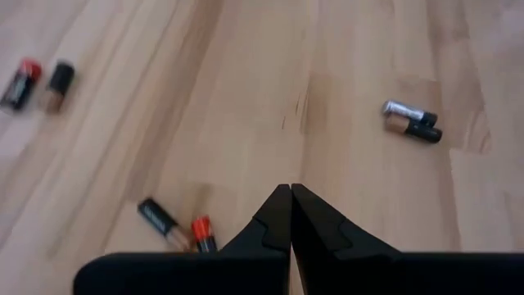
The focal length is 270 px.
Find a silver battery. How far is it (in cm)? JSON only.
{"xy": [394, 106], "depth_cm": 25.1}
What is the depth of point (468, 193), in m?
0.234
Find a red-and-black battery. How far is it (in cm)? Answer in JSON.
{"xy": [201, 225], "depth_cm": 19.3}
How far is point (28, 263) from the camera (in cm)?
18.4
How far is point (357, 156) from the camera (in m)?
0.239
